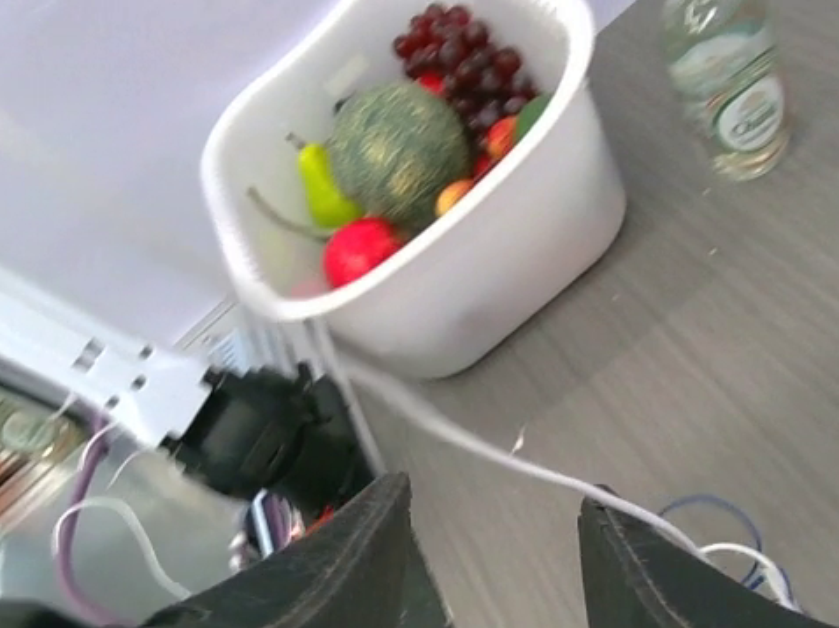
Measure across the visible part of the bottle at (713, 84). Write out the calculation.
True span ≈ 6.2 cm
Endpoints: (677, 92), (779, 72)
Apparent span = √((779 − 677)² + (92 − 72)²) = 104 px
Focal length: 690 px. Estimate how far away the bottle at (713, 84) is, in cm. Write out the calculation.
Depth = focal length × true span / apparent span = 690 × 6.2 / 104 = 41.1 cm
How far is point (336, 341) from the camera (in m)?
0.628
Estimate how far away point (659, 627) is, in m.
0.081
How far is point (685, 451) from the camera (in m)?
0.419
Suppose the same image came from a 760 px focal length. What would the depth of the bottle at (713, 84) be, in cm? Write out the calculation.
Depth = focal length × true span / apparent span = 760 × 6.2 / 104 = 45.3 cm
